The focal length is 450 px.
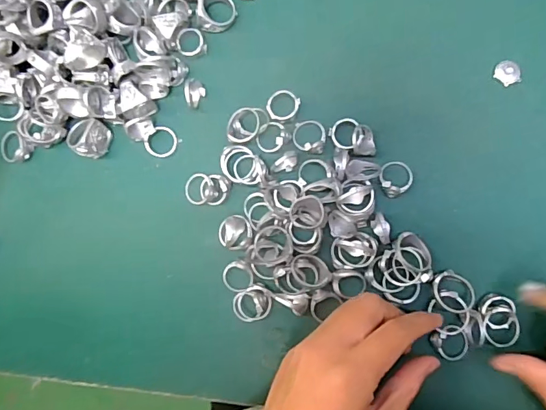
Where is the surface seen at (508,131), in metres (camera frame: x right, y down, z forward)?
(0.155, -0.048, 0.294)

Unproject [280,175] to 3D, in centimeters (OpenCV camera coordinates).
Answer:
(0.5, -2.0, 31.0)

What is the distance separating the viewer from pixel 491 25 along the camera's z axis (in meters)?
0.302

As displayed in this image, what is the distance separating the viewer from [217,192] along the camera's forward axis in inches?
12.26

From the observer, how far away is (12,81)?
32.0 cm

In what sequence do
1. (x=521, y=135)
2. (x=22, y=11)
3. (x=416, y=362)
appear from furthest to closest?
(x=22, y=11), (x=521, y=135), (x=416, y=362)

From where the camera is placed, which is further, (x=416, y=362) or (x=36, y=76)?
(x=36, y=76)

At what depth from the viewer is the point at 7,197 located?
13.42 inches

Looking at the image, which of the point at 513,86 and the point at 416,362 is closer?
the point at 416,362

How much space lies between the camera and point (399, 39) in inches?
12.30

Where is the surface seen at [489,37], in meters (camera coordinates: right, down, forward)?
(0.146, -0.113, 0.301)

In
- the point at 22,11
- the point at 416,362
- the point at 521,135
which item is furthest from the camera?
the point at 22,11

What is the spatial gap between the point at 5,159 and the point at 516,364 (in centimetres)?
36.4

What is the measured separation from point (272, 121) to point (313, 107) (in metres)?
0.031

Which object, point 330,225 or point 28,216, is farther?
point 28,216

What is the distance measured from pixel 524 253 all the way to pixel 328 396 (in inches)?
6.45

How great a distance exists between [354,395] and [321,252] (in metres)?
0.108

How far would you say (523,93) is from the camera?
294 millimetres

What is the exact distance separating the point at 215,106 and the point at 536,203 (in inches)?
8.81

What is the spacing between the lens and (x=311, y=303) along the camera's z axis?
0.963 ft

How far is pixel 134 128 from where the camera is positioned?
321 mm

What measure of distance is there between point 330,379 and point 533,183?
18.6 cm

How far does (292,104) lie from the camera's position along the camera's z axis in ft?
1.012
